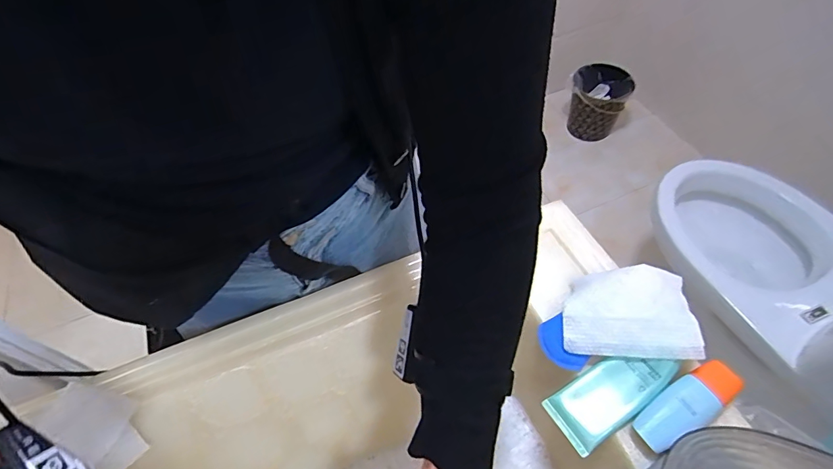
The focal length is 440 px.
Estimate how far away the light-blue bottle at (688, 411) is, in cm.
42.5
